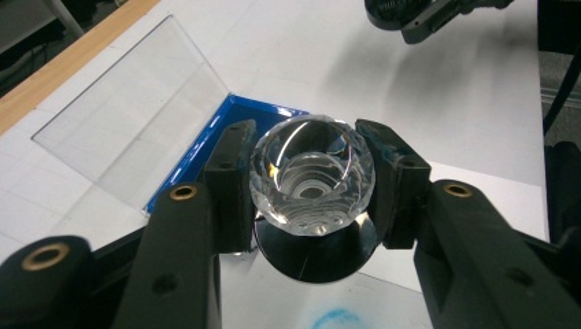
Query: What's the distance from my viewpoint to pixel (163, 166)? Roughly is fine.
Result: Approximately 0.25 m
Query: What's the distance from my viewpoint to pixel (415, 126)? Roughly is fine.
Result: Approximately 0.26 m
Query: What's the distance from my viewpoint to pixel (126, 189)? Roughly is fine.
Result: Approximately 0.22 m
